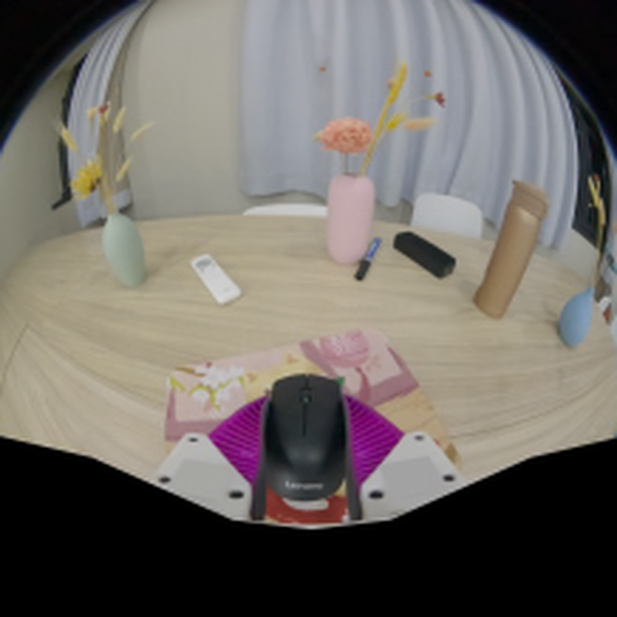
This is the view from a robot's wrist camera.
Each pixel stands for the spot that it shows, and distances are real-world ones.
Distance from the spot at x=151, y=428 to the spot at x=349, y=202? Reply in plain English.
The estimated distance from the spot at x=151, y=428 to the spot at x=349, y=202 is 37.3 centimetres.

Distance from the spot at x=227, y=199 to the spot at x=199, y=295? Reply in plain English.
The estimated distance from the spot at x=227, y=199 to the spot at x=199, y=295 is 79.7 centimetres.

Distance from the spot at x=117, y=394 to the spot at x=137, y=250? Reply in plain English.
The estimated distance from the spot at x=117, y=394 to the spot at x=137, y=250 is 23.4 centimetres.

Tell me the distance from the camera to the spot at x=117, y=394. Reply in plain English.
Looking through the camera, the spot at x=117, y=394 is about 20.9 centimetres away.

What's the distance from my viewpoint to the spot at x=349, y=202? Reply in plain English.
Seen from the camera, the spot at x=349, y=202 lies at a depth of 32.5 centimetres.

the depth at the spot at x=137, y=250? Reply in plain English.
From where the picture was taken, the spot at x=137, y=250 is about 32.5 centimetres away.

